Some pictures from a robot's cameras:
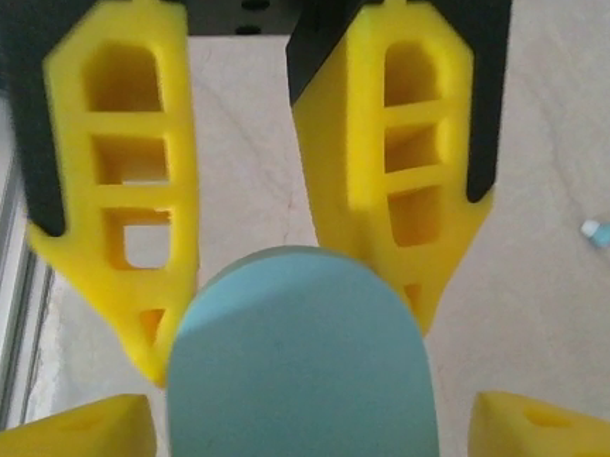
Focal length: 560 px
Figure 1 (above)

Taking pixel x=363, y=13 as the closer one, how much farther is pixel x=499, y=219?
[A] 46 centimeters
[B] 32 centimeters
B
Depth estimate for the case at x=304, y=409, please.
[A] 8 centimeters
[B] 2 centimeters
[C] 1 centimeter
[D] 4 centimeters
A
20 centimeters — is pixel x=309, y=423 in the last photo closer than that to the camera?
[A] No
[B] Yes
B
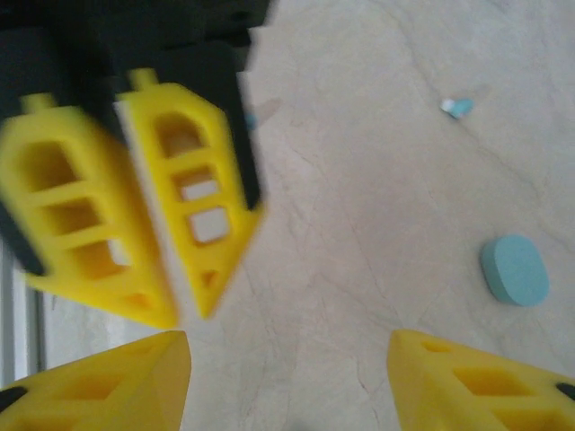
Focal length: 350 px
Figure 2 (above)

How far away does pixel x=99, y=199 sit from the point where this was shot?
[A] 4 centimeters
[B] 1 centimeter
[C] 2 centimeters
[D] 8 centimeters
D
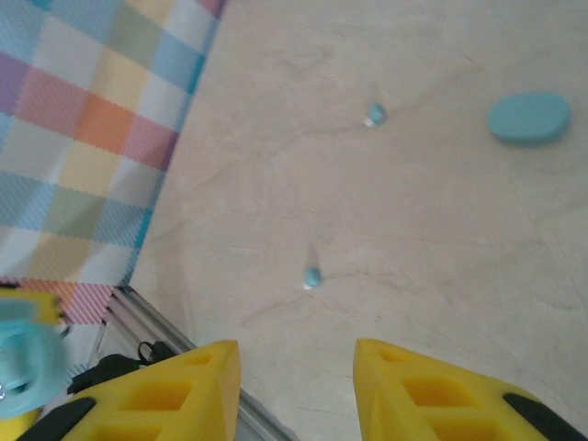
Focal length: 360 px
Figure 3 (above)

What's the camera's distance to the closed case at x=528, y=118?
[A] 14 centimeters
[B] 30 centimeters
B
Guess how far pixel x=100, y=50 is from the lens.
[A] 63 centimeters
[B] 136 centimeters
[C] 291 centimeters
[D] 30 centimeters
A
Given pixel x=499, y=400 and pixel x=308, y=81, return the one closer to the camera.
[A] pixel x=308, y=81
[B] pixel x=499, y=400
B
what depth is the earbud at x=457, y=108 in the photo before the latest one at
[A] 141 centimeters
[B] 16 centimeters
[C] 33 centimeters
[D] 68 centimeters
C
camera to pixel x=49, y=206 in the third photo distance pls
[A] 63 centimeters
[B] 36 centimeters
A
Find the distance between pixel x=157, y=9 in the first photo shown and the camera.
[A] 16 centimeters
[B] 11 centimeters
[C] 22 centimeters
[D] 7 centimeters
D
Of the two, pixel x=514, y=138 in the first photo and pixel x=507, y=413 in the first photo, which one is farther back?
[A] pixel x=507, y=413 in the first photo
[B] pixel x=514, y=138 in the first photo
B
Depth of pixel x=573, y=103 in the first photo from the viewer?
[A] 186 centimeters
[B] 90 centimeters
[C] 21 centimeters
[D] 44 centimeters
D
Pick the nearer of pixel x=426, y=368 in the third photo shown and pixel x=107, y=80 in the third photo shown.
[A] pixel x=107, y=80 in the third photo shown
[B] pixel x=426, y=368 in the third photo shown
B
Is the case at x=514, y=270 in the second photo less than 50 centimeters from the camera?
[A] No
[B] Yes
B
